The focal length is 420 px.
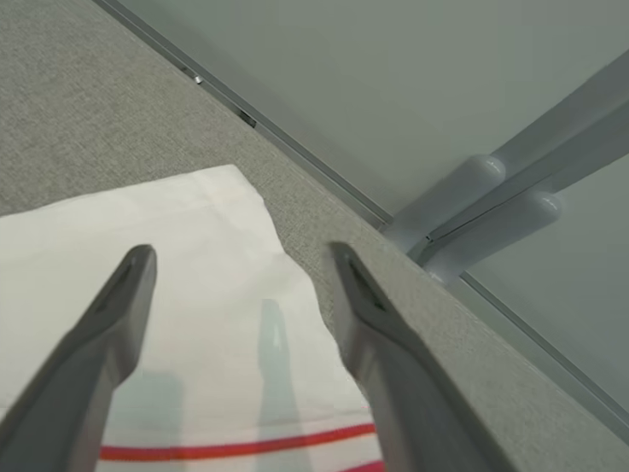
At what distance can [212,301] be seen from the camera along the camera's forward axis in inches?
6.67

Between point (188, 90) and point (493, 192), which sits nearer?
point (188, 90)

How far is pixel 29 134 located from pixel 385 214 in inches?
17.85

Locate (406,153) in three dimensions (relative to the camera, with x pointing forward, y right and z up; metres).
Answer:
(0.487, 0.098, 0.090)

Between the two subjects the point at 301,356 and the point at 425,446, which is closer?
the point at 425,446

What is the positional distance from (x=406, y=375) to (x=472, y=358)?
182 millimetres

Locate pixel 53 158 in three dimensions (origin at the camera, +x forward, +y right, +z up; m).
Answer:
(0.162, -0.111, 0.033)

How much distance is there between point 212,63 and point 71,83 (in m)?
0.36

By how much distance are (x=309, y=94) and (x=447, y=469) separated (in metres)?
0.47

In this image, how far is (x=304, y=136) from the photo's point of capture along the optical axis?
536mm

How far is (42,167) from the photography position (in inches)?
6.20

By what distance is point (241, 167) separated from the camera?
21.4 centimetres

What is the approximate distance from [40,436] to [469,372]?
0.22 metres

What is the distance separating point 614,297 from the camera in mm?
502

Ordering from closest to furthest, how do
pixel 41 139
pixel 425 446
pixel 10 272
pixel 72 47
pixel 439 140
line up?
pixel 425 446
pixel 10 272
pixel 41 139
pixel 72 47
pixel 439 140

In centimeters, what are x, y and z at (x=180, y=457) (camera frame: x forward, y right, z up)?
(13.8, -4.5, -7.6)

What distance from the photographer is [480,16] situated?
0.36m

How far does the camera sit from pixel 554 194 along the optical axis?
453 millimetres

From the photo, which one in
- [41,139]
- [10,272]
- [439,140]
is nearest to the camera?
[10,272]

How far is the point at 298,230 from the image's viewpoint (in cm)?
21.5

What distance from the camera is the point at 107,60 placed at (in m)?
0.20

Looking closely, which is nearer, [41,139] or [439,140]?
[41,139]

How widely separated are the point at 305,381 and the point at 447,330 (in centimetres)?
10.1
